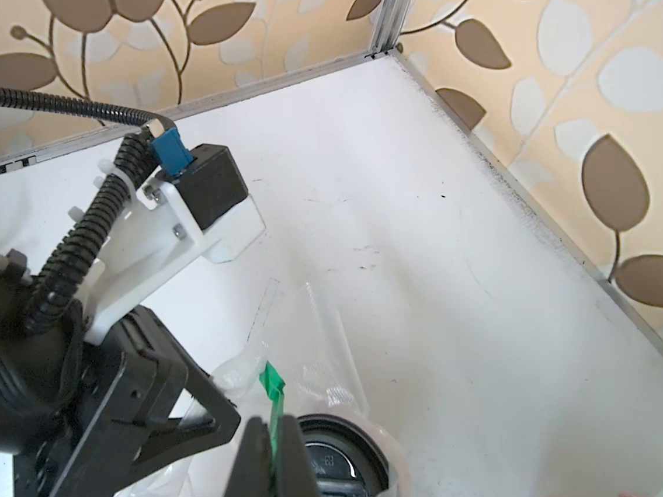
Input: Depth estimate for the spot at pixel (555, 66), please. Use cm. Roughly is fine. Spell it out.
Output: fifty-five centimetres
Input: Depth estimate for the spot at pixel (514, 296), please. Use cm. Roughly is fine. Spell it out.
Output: fifty-four centimetres
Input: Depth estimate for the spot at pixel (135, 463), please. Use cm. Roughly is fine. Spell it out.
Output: seventeen centimetres
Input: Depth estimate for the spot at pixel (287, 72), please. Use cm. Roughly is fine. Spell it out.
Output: seventy-one centimetres
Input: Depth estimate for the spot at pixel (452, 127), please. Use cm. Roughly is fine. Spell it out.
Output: sixty-seven centimetres
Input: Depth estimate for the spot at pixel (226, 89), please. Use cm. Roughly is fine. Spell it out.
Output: sixty-six centimetres
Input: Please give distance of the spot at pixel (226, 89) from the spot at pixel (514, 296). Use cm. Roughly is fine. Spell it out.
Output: fifty-three centimetres
